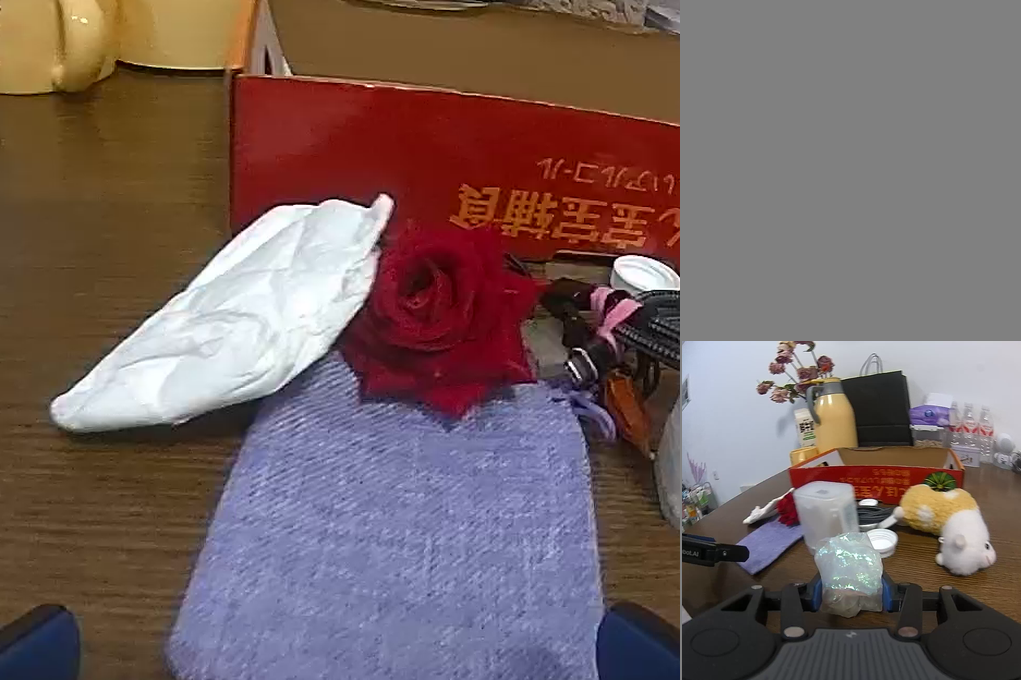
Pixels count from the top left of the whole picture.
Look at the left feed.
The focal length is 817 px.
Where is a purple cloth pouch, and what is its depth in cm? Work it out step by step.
Location: (399, 553)
Endpoints: (211, 516), (602, 576)
Apparent size = √((602 − 211)² + (576 − 516)²) = 396 px
True size ≈ 9.8 cm
Distance from the camera = focal length × true size ÷ apparent size = 817 × 9.8 ÷ 396 = 20.2 cm
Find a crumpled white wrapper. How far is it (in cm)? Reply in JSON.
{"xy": [236, 336], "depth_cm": 20.6}
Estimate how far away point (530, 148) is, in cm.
29.0
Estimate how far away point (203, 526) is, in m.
0.203
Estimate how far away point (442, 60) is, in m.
0.482
